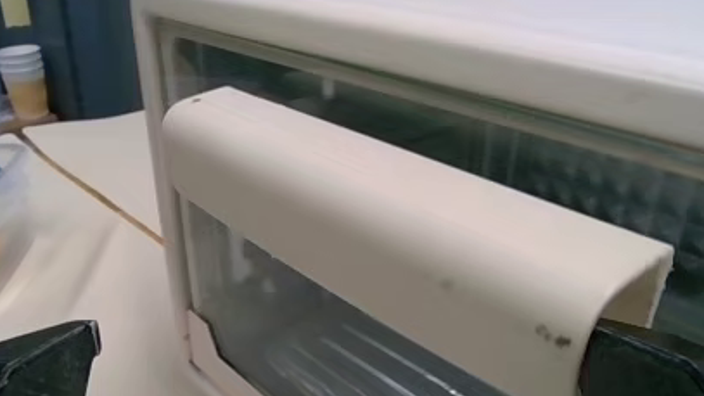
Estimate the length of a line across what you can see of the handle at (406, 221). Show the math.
Real size: about 3.5 cm
Opposite edges: (373, 317), (429, 159)
Apparent size = sqrt((429 - 373)^2 + (317 - 159)^2) = 168 px
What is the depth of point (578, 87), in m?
0.126
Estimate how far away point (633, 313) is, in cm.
10.5
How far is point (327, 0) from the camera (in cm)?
17.0
